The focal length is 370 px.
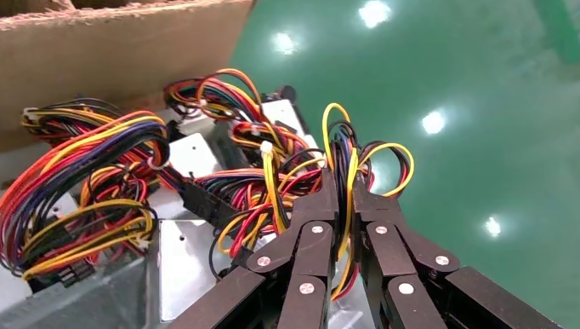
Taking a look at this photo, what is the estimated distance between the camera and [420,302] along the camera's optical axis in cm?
8.2

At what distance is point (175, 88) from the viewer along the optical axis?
0.375 m

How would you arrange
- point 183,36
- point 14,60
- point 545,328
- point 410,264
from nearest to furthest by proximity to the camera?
point 545,328, point 410,264, point 14,60, point 183,36

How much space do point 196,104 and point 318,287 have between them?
318 mm

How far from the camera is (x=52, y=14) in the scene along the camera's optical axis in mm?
299

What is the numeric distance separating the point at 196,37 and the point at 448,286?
0.383 m

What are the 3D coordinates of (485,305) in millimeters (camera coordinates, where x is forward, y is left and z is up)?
(79, -44, -32)

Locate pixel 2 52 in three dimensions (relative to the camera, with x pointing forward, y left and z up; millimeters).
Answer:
(296, 214, 83)

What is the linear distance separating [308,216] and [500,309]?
64 mm

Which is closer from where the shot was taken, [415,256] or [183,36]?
[415,256]

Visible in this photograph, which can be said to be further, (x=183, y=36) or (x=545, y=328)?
(x=183, y=36)

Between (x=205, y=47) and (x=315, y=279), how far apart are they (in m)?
0.390

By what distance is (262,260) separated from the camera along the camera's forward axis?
3.97 inches

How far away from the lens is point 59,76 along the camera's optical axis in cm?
34.7

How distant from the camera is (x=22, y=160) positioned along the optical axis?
389 mm

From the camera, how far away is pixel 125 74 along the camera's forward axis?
0.395m

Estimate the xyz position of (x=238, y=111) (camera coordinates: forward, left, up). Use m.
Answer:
(0.372, 0.050, 0.052)

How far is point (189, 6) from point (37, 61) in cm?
13.6

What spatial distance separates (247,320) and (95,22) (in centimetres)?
31.1

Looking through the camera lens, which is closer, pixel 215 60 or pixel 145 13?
pixel 145 13

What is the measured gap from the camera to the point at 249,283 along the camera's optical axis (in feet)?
0.302

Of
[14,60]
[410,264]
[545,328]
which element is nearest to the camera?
[545,328]

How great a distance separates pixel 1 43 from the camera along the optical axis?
28.9 cm
